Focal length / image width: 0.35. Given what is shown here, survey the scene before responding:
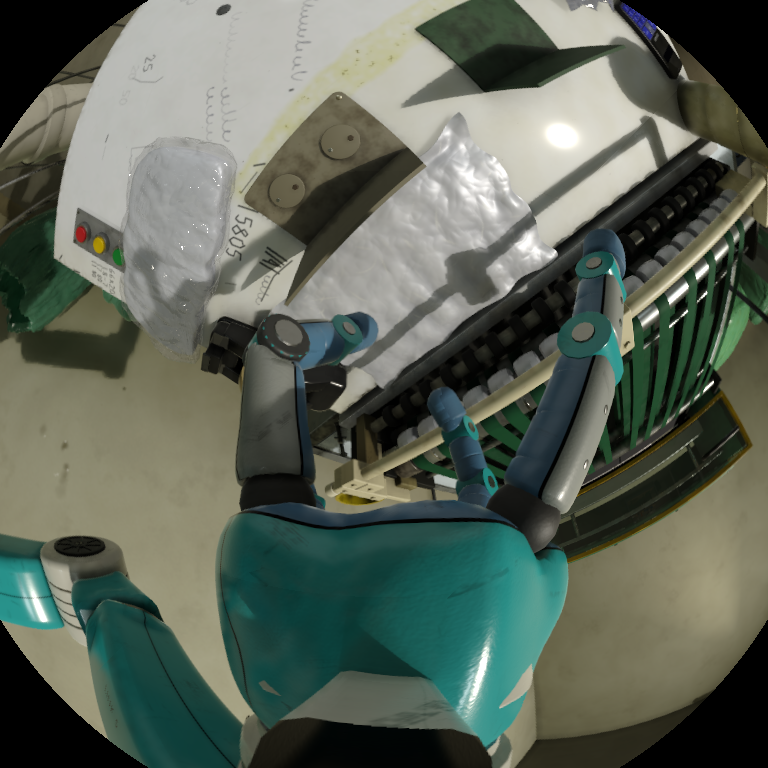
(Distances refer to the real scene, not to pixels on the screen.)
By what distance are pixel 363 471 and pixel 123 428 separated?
0.949 meters

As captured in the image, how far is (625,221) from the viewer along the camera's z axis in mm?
188

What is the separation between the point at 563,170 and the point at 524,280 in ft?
0.454

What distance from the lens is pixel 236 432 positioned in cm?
99.4

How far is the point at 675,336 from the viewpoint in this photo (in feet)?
1.525

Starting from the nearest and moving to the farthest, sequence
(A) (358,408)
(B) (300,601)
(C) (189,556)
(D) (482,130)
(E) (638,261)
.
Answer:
(B) (300,601), (D) (482,130), (E) (638,261), (A) (358,408), (C) (189,556)

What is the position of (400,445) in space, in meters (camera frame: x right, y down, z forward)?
(0.021, 0.079, 0.342)

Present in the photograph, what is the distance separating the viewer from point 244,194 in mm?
182

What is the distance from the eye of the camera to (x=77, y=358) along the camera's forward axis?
1.799 feet

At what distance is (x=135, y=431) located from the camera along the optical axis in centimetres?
66.4

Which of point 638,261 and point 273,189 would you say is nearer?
point 273,189

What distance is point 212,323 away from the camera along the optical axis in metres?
0.282

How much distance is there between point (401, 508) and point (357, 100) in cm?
26.5

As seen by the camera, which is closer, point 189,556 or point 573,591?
point 189,556

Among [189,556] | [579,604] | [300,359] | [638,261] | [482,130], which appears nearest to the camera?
[300,359]

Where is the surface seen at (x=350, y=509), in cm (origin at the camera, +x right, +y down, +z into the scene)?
(-15.9, 59.6, 118.9)

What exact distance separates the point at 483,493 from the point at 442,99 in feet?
0.925

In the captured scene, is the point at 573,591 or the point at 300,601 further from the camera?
the point at 573,591

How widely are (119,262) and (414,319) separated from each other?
0.362m

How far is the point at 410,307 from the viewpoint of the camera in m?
0.283

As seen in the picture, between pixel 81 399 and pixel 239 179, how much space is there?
1.032 meters

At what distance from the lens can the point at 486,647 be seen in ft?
0.064

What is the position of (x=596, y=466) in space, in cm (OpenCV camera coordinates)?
(58.6, 22.7, 56.4)
